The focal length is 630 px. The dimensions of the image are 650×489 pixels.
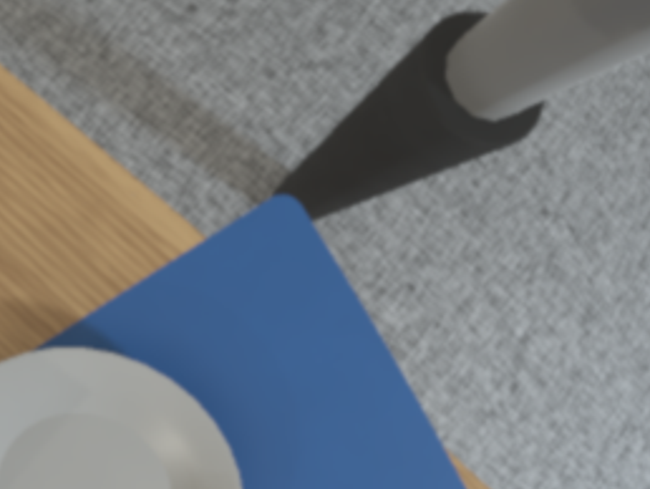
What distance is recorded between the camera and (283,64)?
120.6cm

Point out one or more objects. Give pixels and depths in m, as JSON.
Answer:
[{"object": "plate", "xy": [69, 465], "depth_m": 0.342}]

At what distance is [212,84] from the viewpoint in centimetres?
117.8

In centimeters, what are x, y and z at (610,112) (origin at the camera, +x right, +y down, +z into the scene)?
(66.7, -30.1, 135.1)

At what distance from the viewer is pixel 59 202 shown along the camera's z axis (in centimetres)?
35.1

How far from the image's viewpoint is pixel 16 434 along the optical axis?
1.102ft

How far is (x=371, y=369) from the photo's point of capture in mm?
384

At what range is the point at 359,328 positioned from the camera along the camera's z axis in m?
0.383

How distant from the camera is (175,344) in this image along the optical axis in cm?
36.1

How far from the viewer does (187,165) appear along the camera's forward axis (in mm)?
1163
